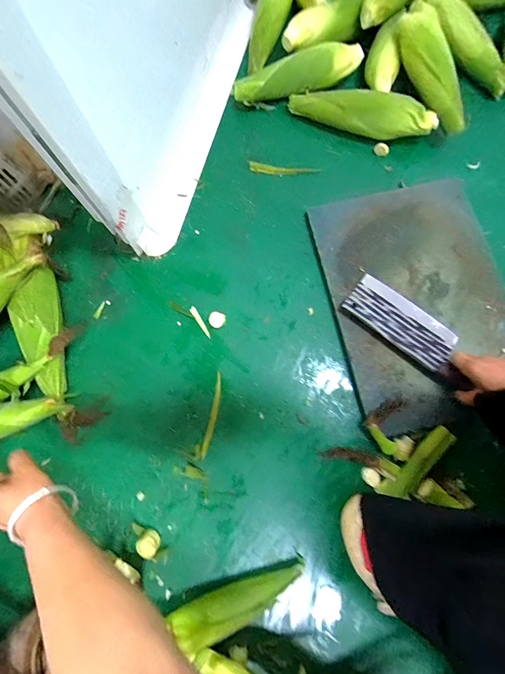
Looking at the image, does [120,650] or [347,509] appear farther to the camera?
[347,509]

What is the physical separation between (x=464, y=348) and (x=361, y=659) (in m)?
0.512

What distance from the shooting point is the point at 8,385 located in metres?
0.475

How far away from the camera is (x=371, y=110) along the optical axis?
0.596 meters

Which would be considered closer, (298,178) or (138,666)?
(138,666)

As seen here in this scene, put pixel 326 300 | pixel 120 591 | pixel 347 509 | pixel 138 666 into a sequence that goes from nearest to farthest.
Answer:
pixel 138 666 < pixel 120 591 < pixel 347 509 < pixel 326 300

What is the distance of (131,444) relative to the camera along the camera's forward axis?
0.513 m

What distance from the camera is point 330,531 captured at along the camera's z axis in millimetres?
486

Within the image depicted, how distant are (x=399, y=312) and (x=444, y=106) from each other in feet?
1.402

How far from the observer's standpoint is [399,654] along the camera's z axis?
17.79 inches

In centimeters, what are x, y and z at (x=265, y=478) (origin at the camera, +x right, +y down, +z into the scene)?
(2.1, 23.3, 50.4)

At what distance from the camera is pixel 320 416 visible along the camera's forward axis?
521 millimetres

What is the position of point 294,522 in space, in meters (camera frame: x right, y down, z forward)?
(0.067, 0.296, 0.489)

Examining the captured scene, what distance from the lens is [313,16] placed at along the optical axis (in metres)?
0.664

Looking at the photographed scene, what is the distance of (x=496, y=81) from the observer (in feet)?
2.103

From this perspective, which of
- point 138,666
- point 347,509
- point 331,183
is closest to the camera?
point 138,666

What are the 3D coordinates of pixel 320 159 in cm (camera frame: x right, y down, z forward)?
(13.9, -36.6, 62.8)

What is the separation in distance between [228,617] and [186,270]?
21.62 inches

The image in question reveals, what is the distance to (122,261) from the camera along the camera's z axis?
1.926 ft

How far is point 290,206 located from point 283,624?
709mm

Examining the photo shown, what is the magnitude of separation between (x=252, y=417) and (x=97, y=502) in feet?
0.938

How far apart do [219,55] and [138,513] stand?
2.942 feet

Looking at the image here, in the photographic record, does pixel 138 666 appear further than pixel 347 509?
No
